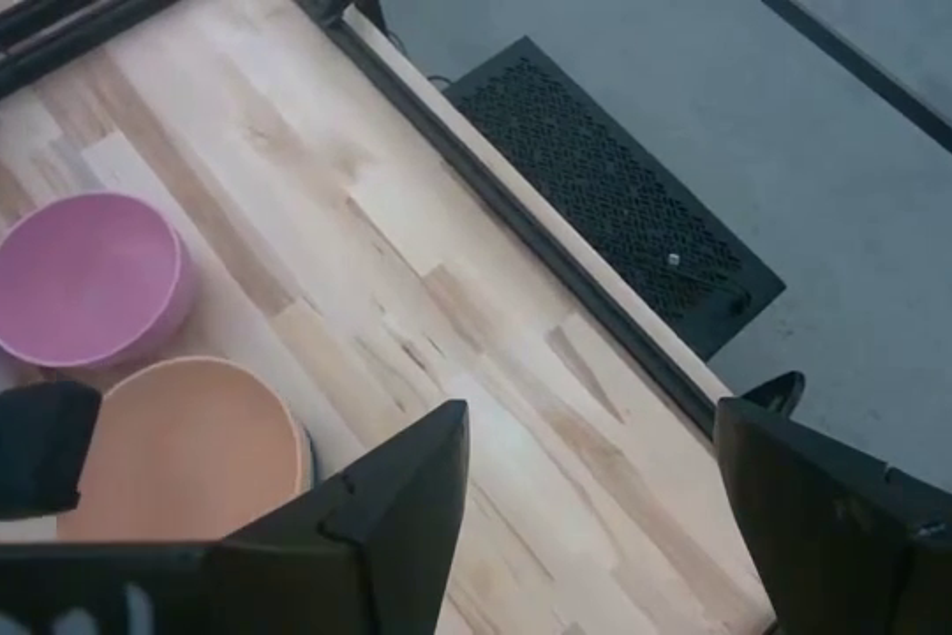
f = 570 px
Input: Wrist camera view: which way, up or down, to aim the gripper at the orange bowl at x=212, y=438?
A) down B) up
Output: A) down
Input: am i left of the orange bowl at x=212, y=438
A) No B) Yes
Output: A) No
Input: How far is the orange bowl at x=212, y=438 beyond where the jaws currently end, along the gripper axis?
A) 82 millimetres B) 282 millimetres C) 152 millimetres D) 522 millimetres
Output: B) 282 millimetres
